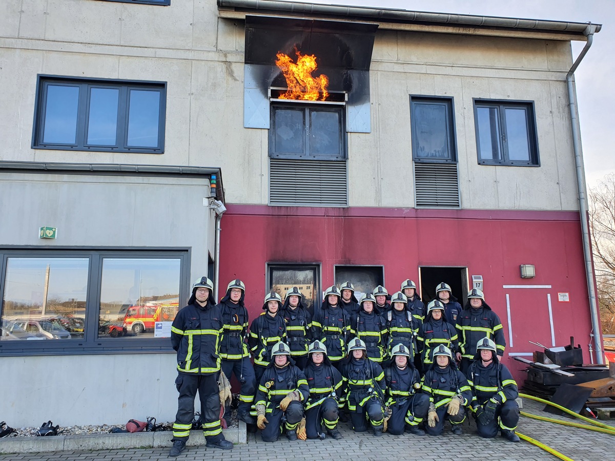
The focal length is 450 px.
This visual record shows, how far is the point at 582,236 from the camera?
10.0 metres

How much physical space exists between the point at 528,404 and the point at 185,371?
6.37 m

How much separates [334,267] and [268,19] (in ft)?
17.5

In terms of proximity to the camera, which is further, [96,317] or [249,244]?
[249,244]

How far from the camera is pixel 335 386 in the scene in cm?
676

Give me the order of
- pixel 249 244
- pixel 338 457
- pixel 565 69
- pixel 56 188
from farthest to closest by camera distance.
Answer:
pixel 565 69
pixel 249 244
pixel 56 188
pixel 338 457

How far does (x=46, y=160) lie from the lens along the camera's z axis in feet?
29.3

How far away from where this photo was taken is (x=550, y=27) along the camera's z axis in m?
10.3

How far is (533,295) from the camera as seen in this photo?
976 centimetres

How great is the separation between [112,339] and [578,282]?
941 cm

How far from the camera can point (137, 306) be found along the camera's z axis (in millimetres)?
6785

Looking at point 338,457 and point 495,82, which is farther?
point 495,82

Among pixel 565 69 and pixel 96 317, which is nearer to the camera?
pixel 96 317

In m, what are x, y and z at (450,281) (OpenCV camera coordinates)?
(3.40, 1.21, 10.79)

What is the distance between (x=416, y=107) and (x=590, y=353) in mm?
6519

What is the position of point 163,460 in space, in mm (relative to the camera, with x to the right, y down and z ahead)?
(-1729, 2761, 5449)

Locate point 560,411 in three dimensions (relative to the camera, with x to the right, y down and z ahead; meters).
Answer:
(4.28, 3.06, 7.70)

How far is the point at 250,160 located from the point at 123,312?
4122 millimetres

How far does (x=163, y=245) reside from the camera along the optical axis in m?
6.90

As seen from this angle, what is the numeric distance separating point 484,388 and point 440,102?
6.47m

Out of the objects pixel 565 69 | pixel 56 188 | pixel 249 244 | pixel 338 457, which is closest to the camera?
pixel 338 457

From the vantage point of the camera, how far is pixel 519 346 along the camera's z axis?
9.49m

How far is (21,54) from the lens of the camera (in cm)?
917
